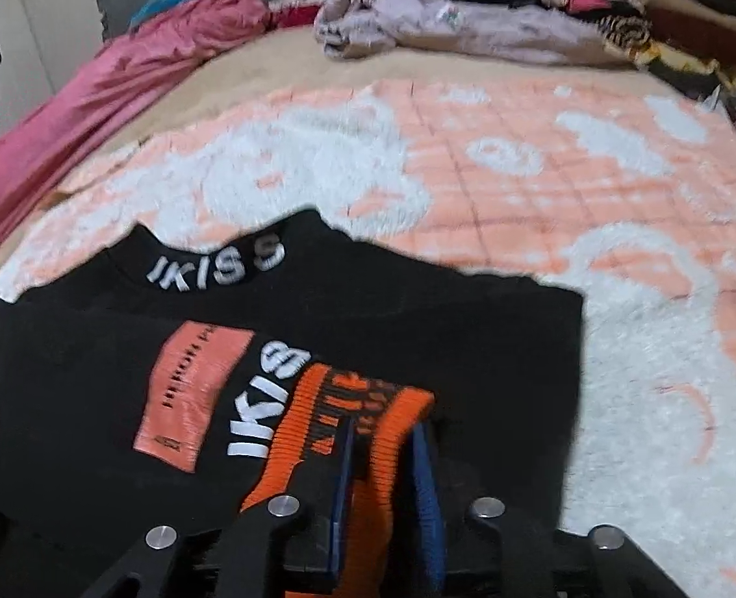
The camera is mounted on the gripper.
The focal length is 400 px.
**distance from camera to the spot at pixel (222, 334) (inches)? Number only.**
6.8

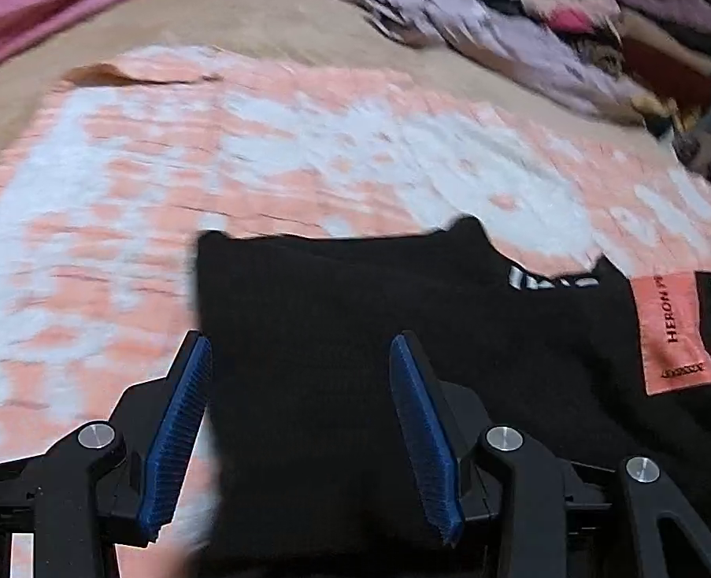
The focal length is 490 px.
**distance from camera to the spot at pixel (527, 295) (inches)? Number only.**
11.0

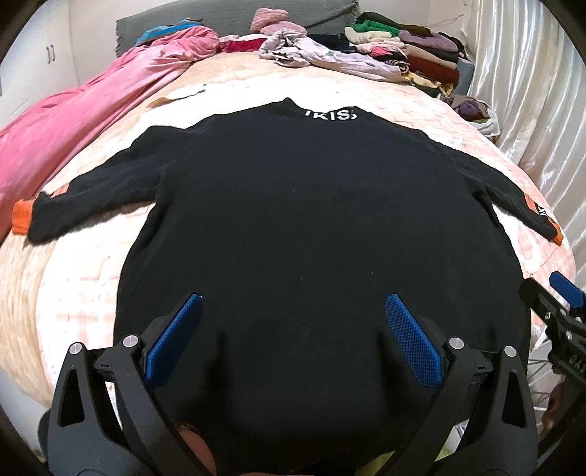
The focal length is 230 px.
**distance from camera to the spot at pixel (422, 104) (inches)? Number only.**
21.0

